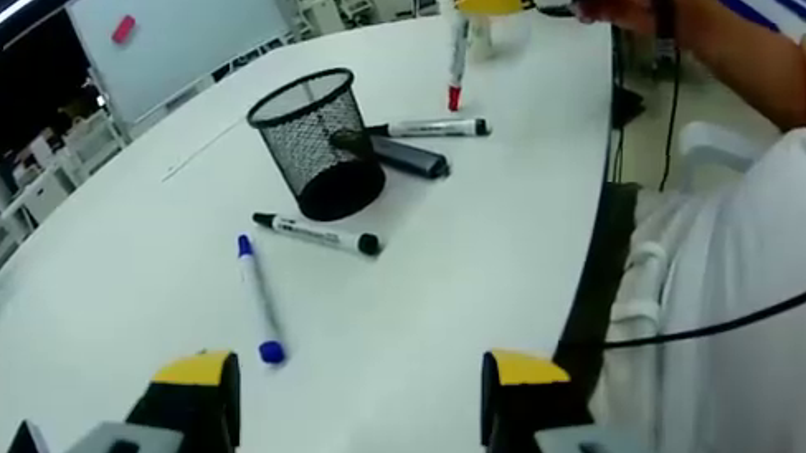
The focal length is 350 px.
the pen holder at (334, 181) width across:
7.1 centimeters
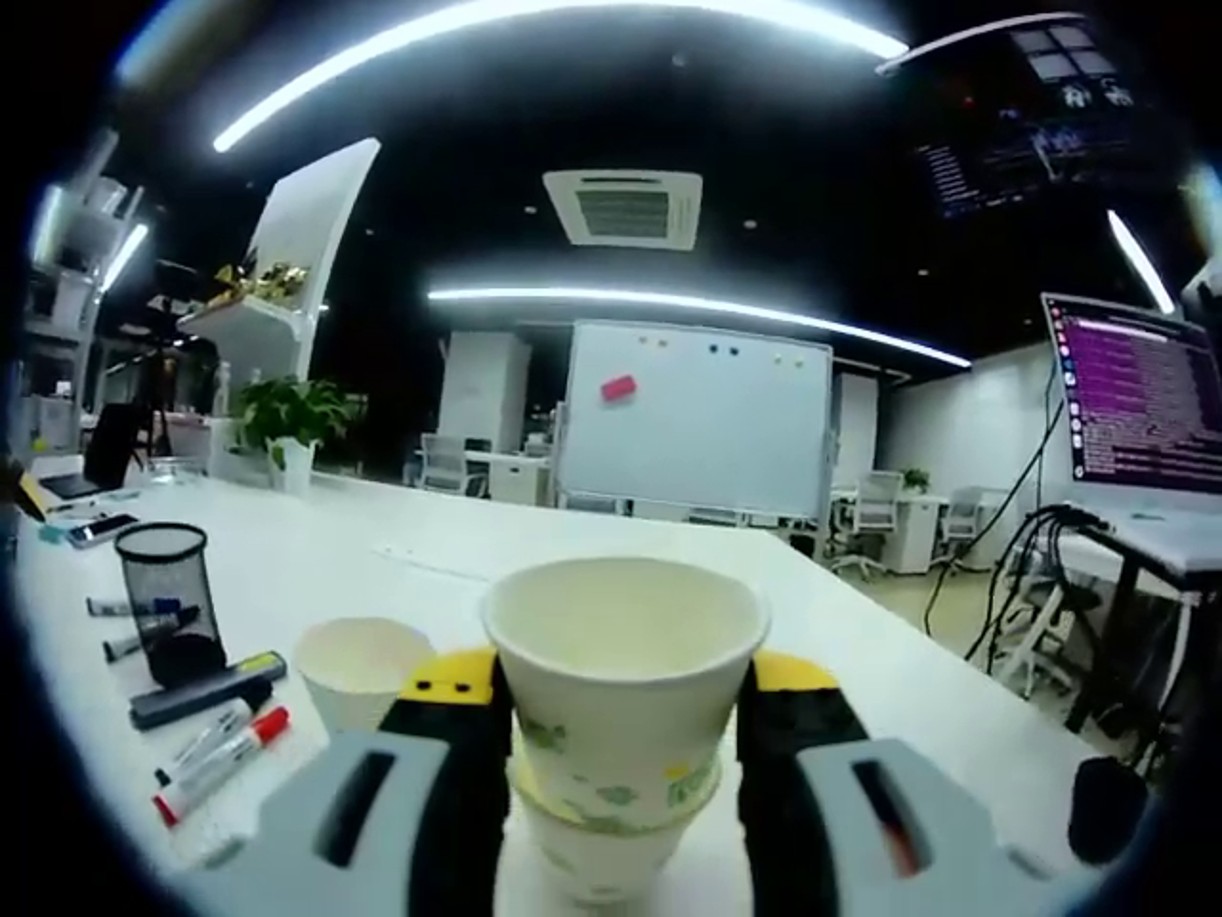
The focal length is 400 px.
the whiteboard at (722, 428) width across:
58.6 centimeters
